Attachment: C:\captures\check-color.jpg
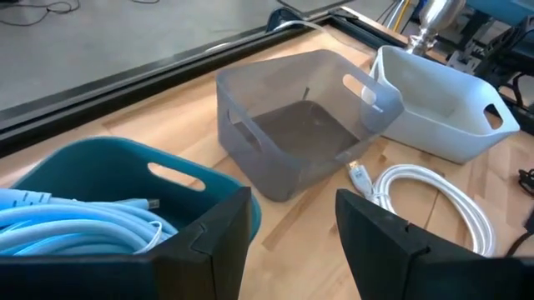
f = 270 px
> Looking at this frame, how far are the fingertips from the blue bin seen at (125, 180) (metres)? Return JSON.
{"answer_m": 0.164}
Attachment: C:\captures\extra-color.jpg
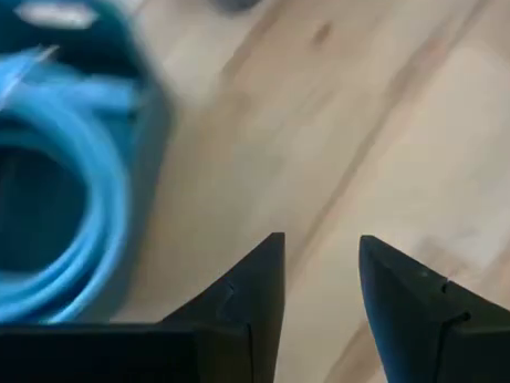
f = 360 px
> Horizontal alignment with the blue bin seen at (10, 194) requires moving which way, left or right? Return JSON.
{"answer": "left"}
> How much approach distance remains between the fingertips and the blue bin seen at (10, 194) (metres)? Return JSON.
{"answer_m": 0.112}
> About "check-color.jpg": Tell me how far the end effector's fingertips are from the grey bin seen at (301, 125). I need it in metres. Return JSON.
{"answer_m": 0.283}
